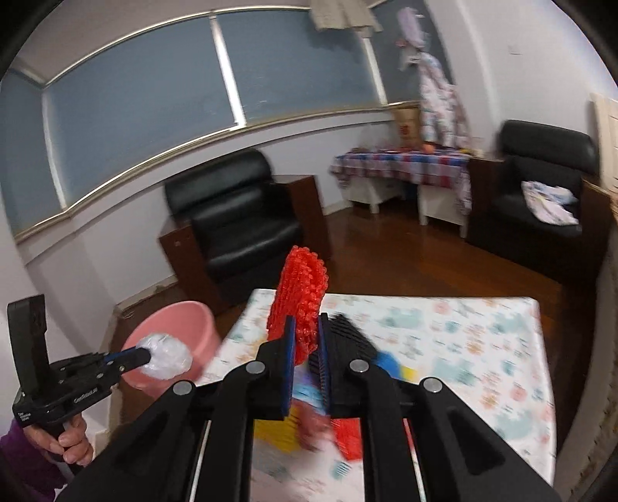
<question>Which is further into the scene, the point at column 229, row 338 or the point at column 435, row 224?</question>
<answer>point at column 435, row 224</answer>
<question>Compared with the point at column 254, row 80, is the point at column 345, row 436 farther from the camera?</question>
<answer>No.</answer>
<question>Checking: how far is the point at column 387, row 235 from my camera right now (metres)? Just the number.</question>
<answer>1.62</answer>
